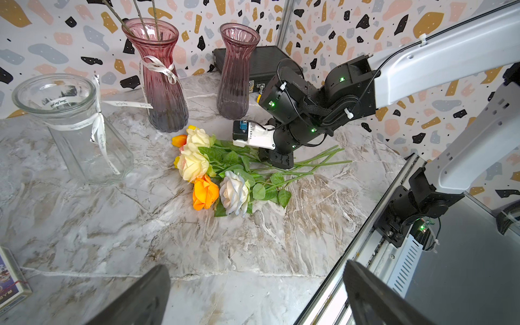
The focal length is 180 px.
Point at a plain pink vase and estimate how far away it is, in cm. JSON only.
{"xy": [241, 37], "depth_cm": 45.3}
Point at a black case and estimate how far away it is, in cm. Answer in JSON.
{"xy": [266, 55], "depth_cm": 72.5}
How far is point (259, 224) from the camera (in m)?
0.410
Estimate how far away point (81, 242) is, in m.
0.320
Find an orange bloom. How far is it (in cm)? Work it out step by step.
Location: (204, 188)
Opposite edges: (205, 174), (206, 208)
Apparent span = √((206 − 205)² + (208 − 174)²) = 34 px
True span ≈ 6.9 cm
Depth = focal length × true span ÷ apparent span = 180 × 6.9 ÷ 34 = 36.5 cm
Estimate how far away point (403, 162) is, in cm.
64.7
